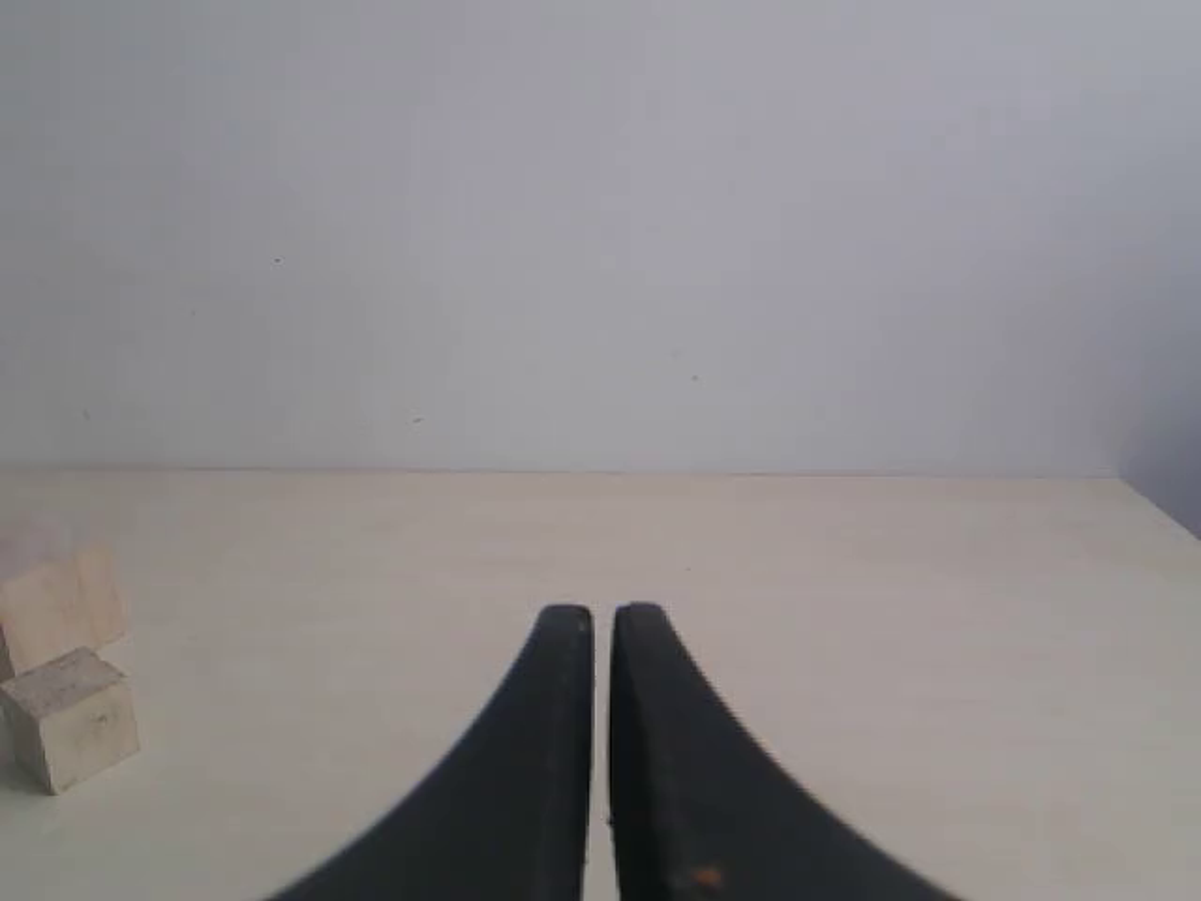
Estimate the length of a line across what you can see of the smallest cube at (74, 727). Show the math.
Actual size ≈ 5.4 cm
Edges: (46, 663), (95, 775)
Size in the image = √((95 − 46)² + (775 − 663)²) = 122 px
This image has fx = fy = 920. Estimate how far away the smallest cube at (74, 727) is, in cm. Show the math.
Distance from the camera = focal length × actual size / size in the image = 920 × 5.4 / 122 = 40.7 cm
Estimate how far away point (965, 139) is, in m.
0.607
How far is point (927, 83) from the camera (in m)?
0.594
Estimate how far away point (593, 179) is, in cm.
61.5
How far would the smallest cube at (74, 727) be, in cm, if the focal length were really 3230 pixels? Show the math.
Distance from the camera = focal length × actual size / size in the image = 3230 × 5.4 / 122 = 143.0 cm
